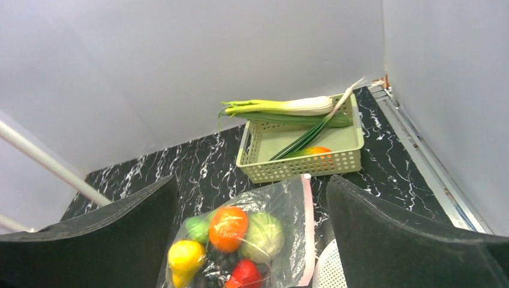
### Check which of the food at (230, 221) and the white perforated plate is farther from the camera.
food

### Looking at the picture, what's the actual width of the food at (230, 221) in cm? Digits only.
7.0

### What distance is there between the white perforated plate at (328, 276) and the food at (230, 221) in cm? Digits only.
18.6

